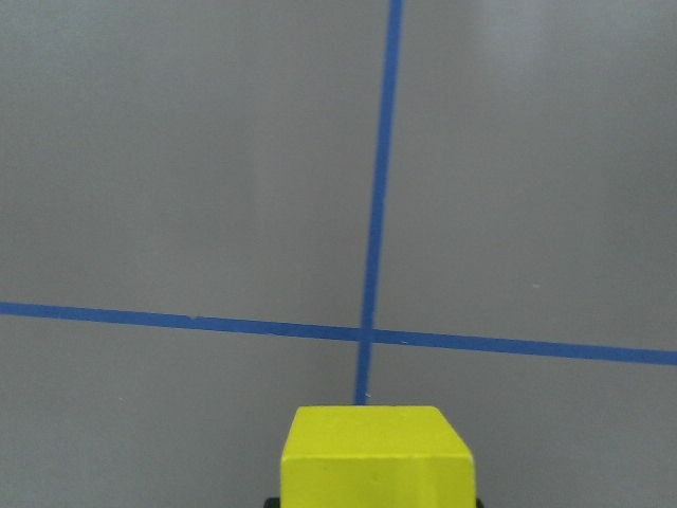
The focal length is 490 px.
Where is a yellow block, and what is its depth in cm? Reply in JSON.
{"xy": [349, 455], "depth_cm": 13.4}
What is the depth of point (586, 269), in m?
0.358
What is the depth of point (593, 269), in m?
0.357
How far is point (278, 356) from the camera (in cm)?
38.0
